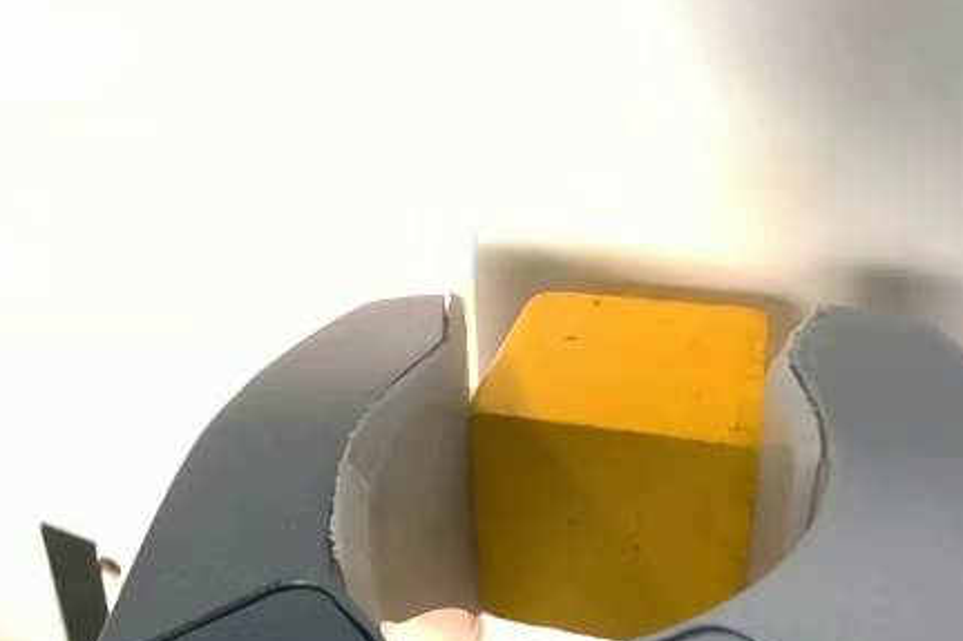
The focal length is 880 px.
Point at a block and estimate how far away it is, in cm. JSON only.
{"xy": [615, 414], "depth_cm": 11.4}
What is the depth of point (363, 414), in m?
0.09
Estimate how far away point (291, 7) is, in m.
0.15
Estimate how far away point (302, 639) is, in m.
0.07
